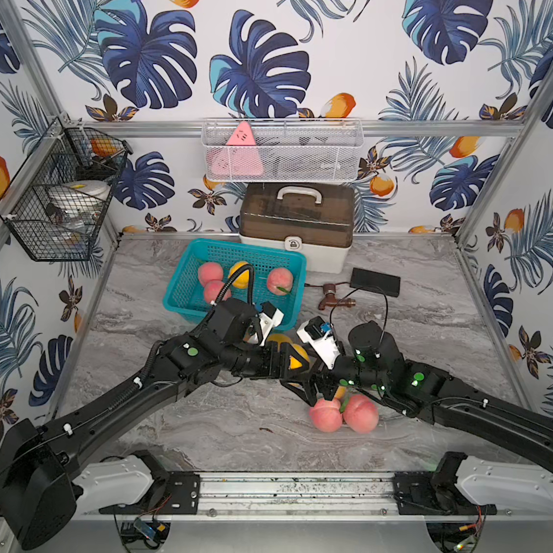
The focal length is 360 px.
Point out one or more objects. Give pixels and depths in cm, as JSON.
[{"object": "pink peach with leaf", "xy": [211, 271], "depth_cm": 105.6}, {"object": "pink peach", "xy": [360, 414], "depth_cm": 80.0}, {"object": "white bowl in basket", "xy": [82, 200], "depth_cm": 81.6}, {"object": "white brown storage box", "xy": [315, 217], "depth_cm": 109.5}, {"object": "black battery box", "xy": [370, 280], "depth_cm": 110.0}, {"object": "pink triangle item", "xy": [240, 157], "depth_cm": 90.5}]
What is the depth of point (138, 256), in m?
1.188
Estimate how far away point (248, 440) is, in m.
0.832
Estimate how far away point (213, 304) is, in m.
0.603
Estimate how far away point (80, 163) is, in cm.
99.7
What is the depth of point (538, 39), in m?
0.809
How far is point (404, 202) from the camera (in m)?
1.179
